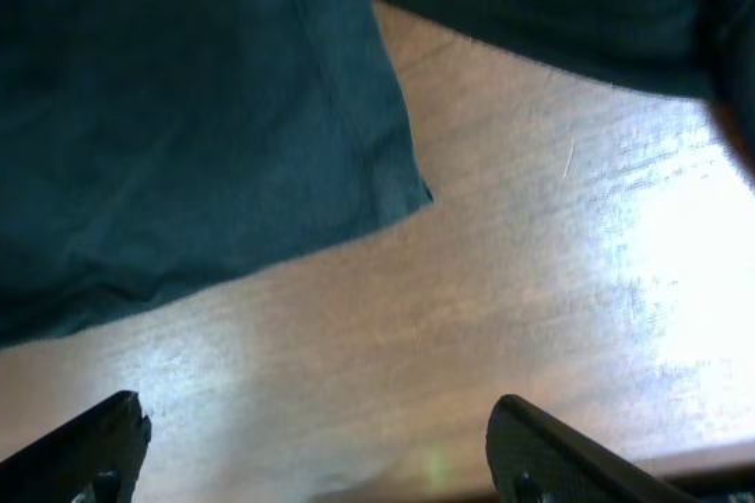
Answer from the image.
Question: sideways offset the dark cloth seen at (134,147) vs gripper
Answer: Relative to the jaws, the side-to-side position of the dark cloth seen at (134,147) is 7.9 cm left.

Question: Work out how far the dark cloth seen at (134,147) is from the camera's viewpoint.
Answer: Along the camera's viewing axis, the dark cloth seen at (134,147) is 19.6 cm out.

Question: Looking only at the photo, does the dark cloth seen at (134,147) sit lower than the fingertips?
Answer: No.

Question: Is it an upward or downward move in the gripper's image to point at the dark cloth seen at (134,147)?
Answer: In the camera picture, the jaws need to travel toward the dark cloth seen at (134,147) by going up.

